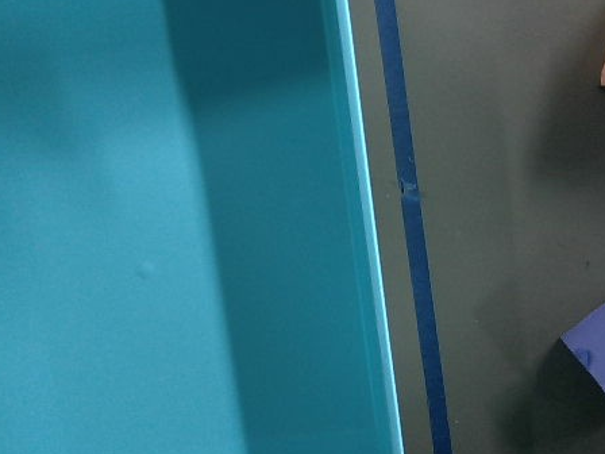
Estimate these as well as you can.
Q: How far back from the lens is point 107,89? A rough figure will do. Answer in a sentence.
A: Looking through the camera, point 107,89 is about 32 centimetres away.
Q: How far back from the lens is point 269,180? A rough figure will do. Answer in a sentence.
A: Looking through the camera, point 269,180 is about 33 centimetres away.
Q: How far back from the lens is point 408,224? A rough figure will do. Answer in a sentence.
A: Looking through the camera, point 408,224 is about 33 centimetres away.
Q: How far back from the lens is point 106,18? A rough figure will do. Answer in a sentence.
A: Looking through the camera, point 106,18 is about 31 centimetres away.
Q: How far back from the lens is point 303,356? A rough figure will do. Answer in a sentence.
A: Looking through the camera, point 303,356 is about 34 centimetres away.
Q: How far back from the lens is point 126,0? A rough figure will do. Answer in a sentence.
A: Looking through the camera, point 126,0 is about 31 centimetres away.
